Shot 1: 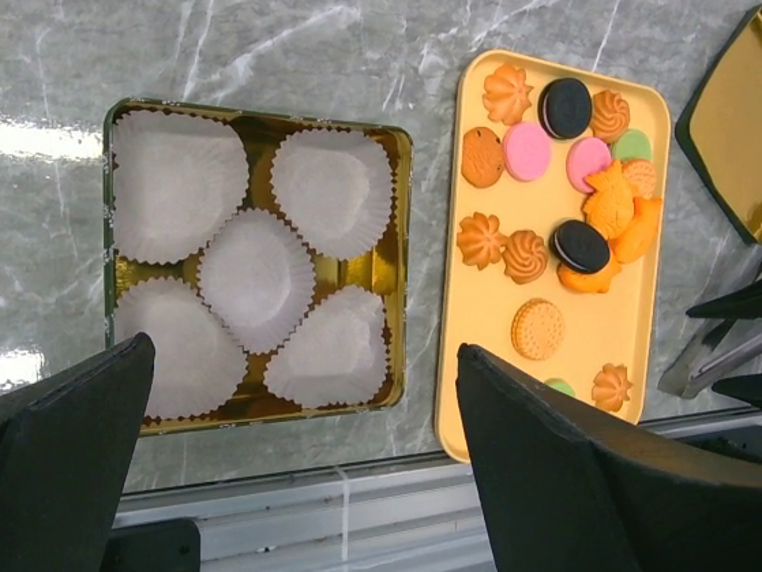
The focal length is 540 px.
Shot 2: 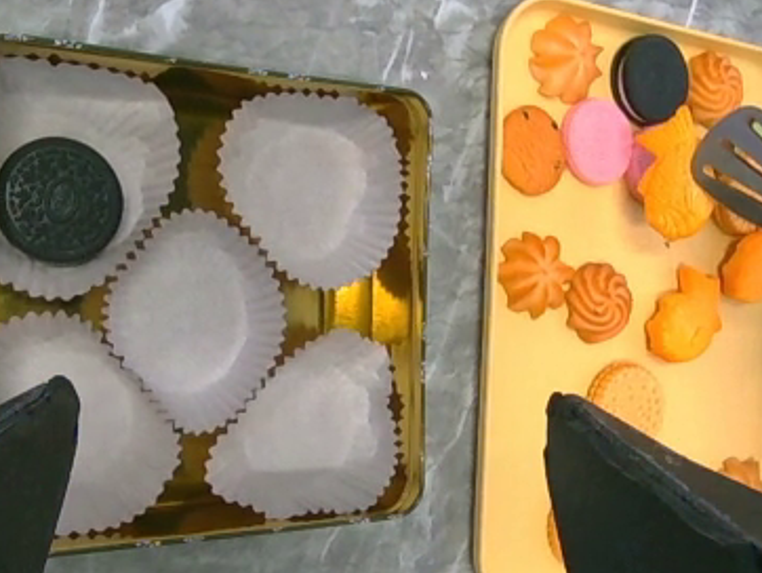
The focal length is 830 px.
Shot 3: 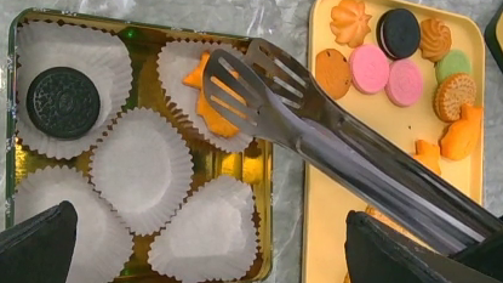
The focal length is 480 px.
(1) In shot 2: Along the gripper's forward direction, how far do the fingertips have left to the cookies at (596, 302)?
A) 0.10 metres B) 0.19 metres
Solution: B)
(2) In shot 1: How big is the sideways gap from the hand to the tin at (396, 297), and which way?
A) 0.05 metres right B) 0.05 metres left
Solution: A)
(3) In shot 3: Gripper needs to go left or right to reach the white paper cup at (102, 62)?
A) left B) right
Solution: A)
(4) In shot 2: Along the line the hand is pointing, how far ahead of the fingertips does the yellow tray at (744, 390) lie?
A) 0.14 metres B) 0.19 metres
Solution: B)
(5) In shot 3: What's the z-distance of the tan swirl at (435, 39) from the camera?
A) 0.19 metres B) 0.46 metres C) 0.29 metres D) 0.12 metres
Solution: B)
